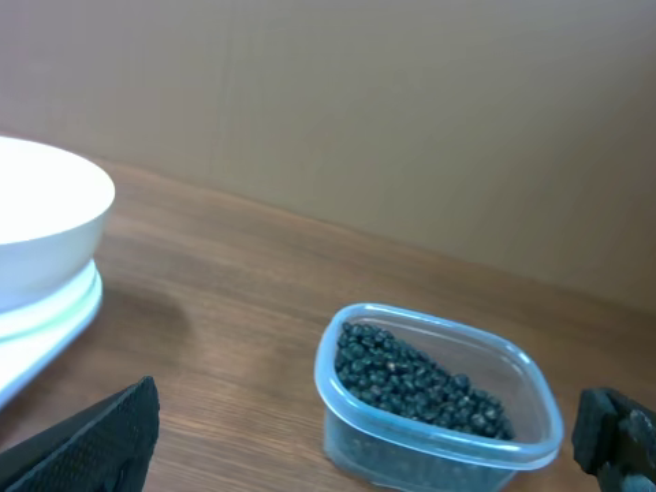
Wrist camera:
(1) In the image, does the scale seen at (0, 347) appear to the left of the gripper?
Solution: yep
(2) The bowl seen at (416, 457) stays put; if you carried the scale seen at (0, 347) there, would you move it right or left across the image?
Solution: right
(3) In the frame, which way do you look from the bowl seen at (416, 457) to find the scale seen at (0, 347): down or up?
Solution: up
